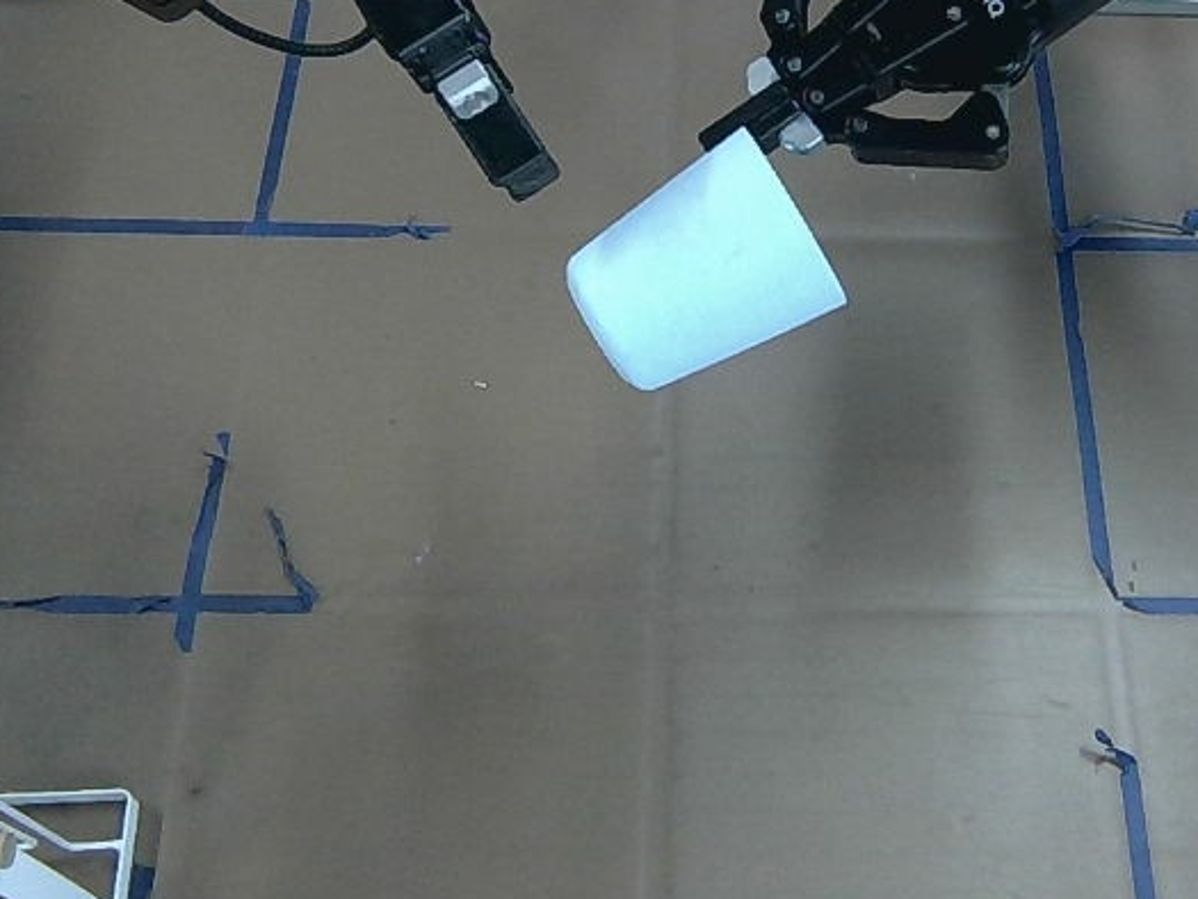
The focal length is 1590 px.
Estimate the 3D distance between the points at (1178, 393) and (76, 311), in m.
0.65
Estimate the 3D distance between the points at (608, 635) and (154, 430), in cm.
28.6
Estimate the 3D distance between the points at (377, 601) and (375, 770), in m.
0.09
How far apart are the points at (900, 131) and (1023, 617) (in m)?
0.37
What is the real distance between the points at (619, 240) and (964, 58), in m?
0.14
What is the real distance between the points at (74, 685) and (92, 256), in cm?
26.6
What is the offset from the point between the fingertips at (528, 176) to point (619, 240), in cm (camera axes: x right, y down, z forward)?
3.7, 2.6, -2.4
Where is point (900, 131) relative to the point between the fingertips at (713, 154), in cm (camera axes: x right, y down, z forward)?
6.9, -0.6, -2.0
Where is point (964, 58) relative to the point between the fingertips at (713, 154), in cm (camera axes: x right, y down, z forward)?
9.2, -3.2, -1.8
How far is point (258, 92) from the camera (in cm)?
100.8
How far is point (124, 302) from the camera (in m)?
0.93
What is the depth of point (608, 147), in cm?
99.7
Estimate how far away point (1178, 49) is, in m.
1.07
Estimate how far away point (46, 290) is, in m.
0.94
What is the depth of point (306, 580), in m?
0.84
